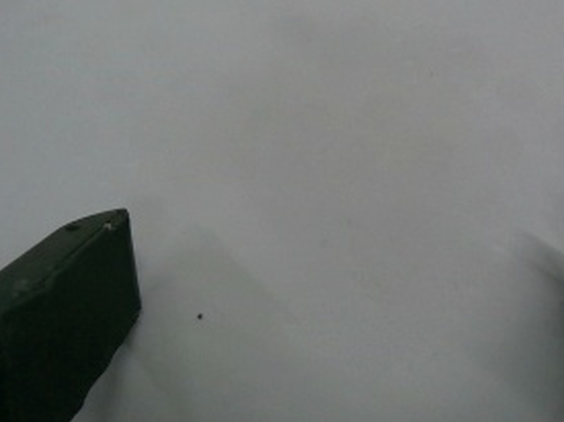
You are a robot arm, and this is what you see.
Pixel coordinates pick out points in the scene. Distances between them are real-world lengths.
measured distance the spot at (124,380) to the spot at (415,5) ... 4.9 inches.
camera-nearest of the spot at (462,80) and the spot at (400,285) ... The spot at (400,285).
depth of the spot at (124,380) ... 3.7 inches.
the spot at (245,132) camera depth ... 4.5 inches.
the spot at (400,285) / the spot at (245,132) distance ... 2.1 inches.
